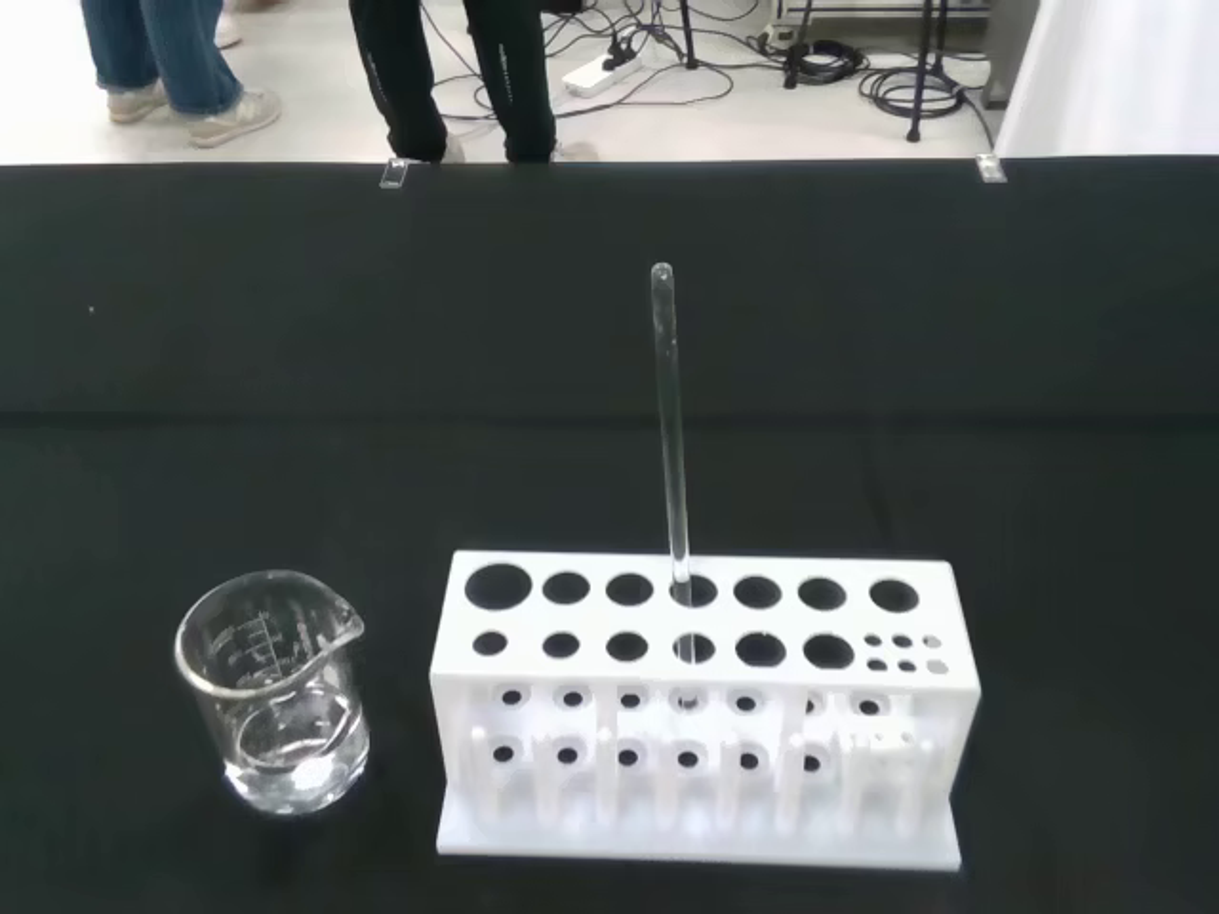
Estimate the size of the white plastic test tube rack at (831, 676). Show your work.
Actual span ≈ 22.5 cm
Edges: (434, 699), (972, 717)
Span in the image = √((972 - 434)² + (717 - 699)²) = 538 px
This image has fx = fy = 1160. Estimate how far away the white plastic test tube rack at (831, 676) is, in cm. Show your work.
Depth = focal length · actual span / span in the image = 1160 · 22.5 / 538 = 48.5 cm
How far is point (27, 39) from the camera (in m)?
2.979
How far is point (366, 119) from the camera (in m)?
2.696
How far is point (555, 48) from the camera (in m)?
2.992
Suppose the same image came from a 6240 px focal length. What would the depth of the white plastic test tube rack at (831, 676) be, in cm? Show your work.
Depth = focal length · actual span / span in the image = 6240 · 22.5 / 538 = 261.0 cm
